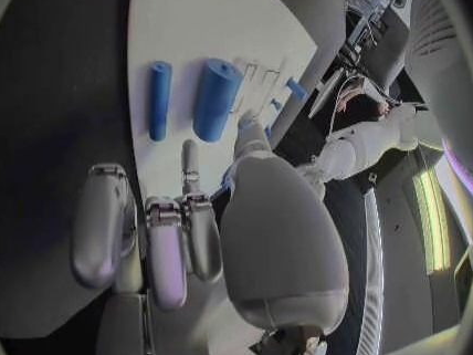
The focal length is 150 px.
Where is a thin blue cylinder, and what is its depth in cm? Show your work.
Position in the image: (158, 100)
Edge pixels: (156, 141), (162, 62)
Size in pixels = sqrt((162 - 156)^2 + (141 - 62)^2) = 79 px
Actual size: about 4.7 cm
Distance from the camera = focal length * actual size / size in pixels = 150 * 4.7 / 79 = 8.9 cm
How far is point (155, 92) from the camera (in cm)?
8.1
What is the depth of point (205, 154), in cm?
21.9
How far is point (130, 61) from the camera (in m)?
0.070
